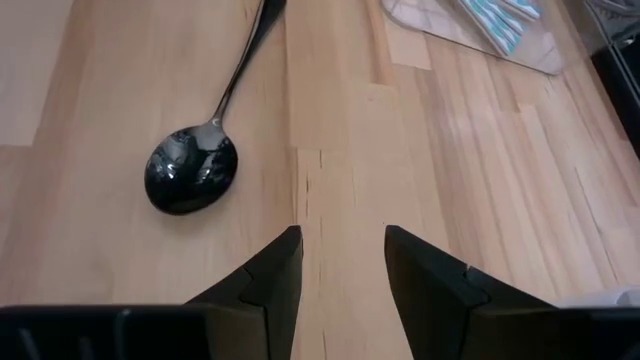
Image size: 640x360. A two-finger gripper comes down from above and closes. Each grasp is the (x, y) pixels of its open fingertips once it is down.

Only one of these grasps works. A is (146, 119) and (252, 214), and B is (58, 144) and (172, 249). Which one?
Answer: A

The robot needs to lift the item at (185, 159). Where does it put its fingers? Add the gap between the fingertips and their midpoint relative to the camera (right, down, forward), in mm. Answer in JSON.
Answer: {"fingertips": [[158, 128], [235, 211]], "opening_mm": 66, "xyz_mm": [-69, -7, 185]}

